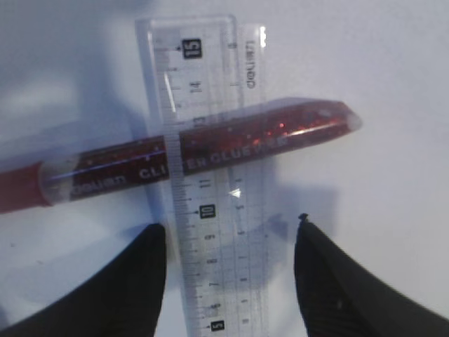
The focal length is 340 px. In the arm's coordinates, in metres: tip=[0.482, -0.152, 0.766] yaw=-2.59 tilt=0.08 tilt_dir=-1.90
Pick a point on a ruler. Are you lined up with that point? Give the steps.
Ruler: at (222, 254)
Where the gripper would land: (231, 247)
Error right in the image ≈ -0.004 m
Error up in the image ≈ 0.000 m
Image right, in the arm's axes = (cos(yaw), sin(yaw)) = (cos(-2.59), sin(-2.59)) = (-0.852, -0.524)
Image up, in the arm's axes = (-sin(yaw), cos(yaw)) = (0.524, -0.852)
Move = error right × image right + error up × image up = -0.004 × (-0.852, -0.524) + 0.000 × (0.524, -0.852) = (0.003, 0.002) m
Target = tip + move = (0.482, -0.152) + (0.003, 0.002) = (0.485, -0.150) m
Length of the move = √(0.003² + 0.002²) = 0.004 m
Lined up (within 0.02 m)? 0.004 < 0.02, so yes
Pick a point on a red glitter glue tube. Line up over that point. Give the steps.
Red glitter glue tube: at (91, 173)
Where the gripper would land: (231, 247)
Error right in the image ≈ -0.042 m
Error up in the image ≈ 0.032 m
Image right, in the arm's axes = (cos(yaw), sin(yaw)) = (cos(-2.59), sin(-2.59)) = (-0.852, -0.524)
Image up, in the arm's axes = (-sin(yaw), cos(yaw)) = (0.524, -0.852)
Move = error right × image right + error up × image up = -0.042 × (-0.852, -0.524) + 0.032 × (0.524, -0.852) = (0.053, -0.005) m
Target = tip + move = (0.482, -0.152) + (0.053, -0.005) = (0.535, -0.157) m
Length of the move = √(0.053² + (-0.005)²) = 0.053 m
Lined up already (within 0.02 m)? 0.053 ≥ 0.02, so no
